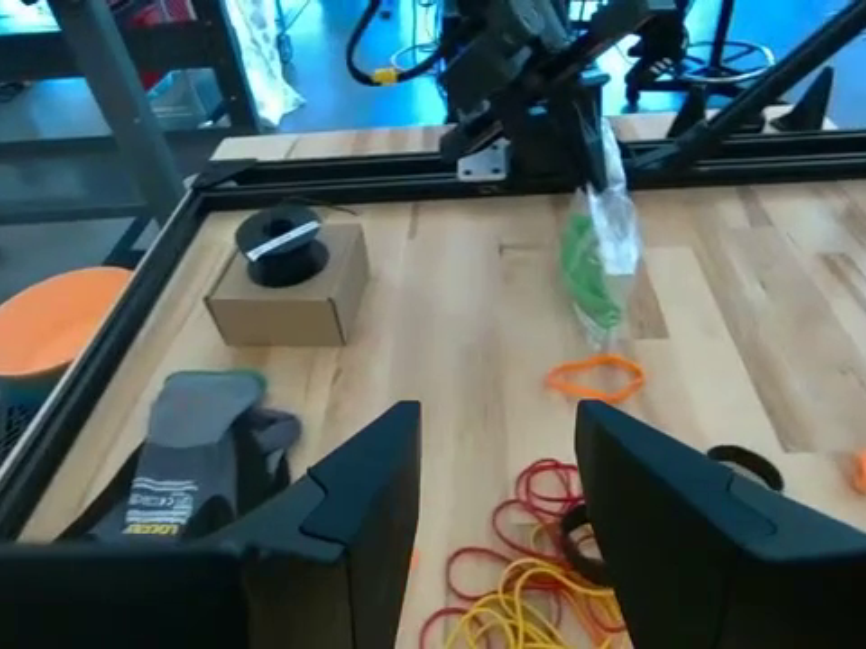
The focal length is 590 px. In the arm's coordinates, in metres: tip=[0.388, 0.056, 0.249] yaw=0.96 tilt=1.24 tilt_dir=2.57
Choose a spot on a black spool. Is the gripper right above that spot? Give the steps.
Black spool: at (289, 264)
Spot straight below the gripper: below the image
Gap right in the image ≈ -0.153 m
Gap up in the image ≈ 0.311 m
Image right, in the arm's axes = (cos(yaw), sin(yaw)) = (cos(0.96), sin(0.96)) = (0.574, 0.819)
Image up, in the arm's axes = (-sin(yaw), cos(yaw)) = (-0.819, 0.574)
Move = gap right × image right + gap up × image up = -0.153 × (0.574, 0.819) + 0.311 × (-0.819, 0.574) = (-0.343, 0.053) m
Goal = tip + move = (0.388, 0.056) + (-0.343, 0.053) = (0.045, 0.109) m
Distance to move = √((-0.343)² + 0.053²) = 0.347 m
Lined up (within 0.02 m)? 0.347 ≥ 0.02, so no
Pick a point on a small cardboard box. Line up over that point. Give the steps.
Small cardboard box: at (300, 314)
Spot straight below the gripper: below the image
Gap right in the image ≈ -0.149 m
Gap up in the image ≈ 0.288 m
Image right, in the arm's axes = (cos(yaw), sin(yaw)) = (cos(0.96), sin(0.96)) = (0.574, 0.819)
Image up, in the arm's axes = (-sin(yaw), cos(yaw)) = (-0.819, 0.574)
Move = gap right × image right + gap up × image up = -0.149 × (0.574, 0.819) + 0.288 × (-0.819, 0.574) = (-0.321, 0.043) m
Goal = tip + move = (0.388, 0.056) + (-0.321, 0.043) = (0.067, 0.099) m
Distance to move = √((-0.321)² + 0.043²) = 0.324 m
Lined up before moving (within 0.02 m)? 0.324 ≥ 0.02, so no
